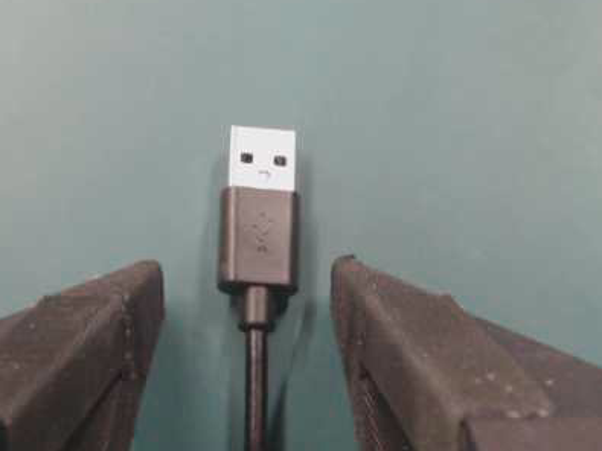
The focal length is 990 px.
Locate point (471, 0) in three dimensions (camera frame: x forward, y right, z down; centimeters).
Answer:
(18.5, 3.1, -4.1)

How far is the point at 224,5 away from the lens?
19.1 cm

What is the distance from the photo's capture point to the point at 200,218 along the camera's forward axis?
0.562 ft

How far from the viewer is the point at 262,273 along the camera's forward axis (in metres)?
0.169

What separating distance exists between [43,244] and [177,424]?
4.2 centimetres

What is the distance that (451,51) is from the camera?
0.181 meters

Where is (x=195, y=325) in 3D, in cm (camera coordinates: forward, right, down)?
(16.2, -1.7, 1.6)

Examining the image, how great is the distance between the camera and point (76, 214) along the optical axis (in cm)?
17.4

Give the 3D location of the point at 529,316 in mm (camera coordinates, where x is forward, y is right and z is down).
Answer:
(159, 36, 14)

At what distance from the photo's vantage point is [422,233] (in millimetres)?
166

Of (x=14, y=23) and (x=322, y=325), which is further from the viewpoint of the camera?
(x=14, y=23)

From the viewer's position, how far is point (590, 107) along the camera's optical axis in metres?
0.174

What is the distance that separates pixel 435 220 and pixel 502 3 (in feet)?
0.148

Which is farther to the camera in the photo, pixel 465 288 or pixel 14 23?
pixel 14 23

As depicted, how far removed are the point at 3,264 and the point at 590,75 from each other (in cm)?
10.7

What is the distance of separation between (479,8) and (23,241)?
0.303ft

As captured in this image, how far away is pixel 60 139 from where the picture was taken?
18.1 centimetres

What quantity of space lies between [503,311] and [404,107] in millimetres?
41

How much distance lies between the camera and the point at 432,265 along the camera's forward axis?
164mm
